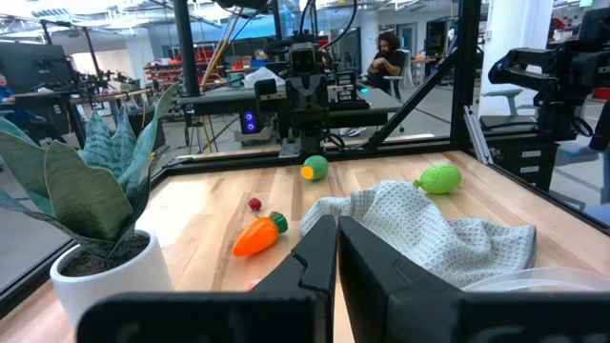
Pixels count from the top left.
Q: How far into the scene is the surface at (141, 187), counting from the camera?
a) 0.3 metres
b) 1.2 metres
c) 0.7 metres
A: a)
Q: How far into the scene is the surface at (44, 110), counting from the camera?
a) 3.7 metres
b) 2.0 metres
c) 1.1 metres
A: a)
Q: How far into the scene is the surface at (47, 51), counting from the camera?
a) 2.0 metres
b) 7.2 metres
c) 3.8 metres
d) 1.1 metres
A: c)
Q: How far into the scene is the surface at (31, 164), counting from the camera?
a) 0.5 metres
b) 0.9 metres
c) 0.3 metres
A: c)
